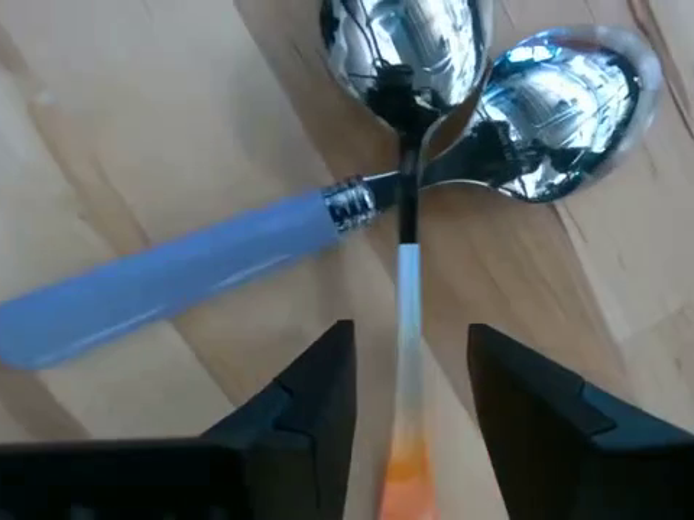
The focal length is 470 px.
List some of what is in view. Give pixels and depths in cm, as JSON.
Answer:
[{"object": "purple-handled spoon", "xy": [171, 275], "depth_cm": 10.7}]

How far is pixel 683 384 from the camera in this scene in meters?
0.119

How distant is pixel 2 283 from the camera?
0.375ft

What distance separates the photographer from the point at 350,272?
4.43 inches

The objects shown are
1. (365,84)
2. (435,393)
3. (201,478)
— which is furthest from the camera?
(435,393)

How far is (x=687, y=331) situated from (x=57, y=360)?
0.515 feet

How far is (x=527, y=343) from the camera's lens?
0.117m

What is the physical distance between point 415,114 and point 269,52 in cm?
3.6

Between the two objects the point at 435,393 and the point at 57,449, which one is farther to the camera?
the point at 435,393

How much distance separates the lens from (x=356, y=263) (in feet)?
0.367

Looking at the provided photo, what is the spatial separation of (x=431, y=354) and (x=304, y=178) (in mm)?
54

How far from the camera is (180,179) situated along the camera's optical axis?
0.108 m

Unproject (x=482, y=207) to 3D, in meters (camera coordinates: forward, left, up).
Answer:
(0.108, -0.032, 0.012)

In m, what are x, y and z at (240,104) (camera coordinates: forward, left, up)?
(0.104, 0.023, 0.034)

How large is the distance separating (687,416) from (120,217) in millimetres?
155

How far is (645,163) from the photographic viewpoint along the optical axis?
4.15 inches

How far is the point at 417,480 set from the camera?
123mm

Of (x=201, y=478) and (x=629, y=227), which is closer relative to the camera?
(x=201, y=478)
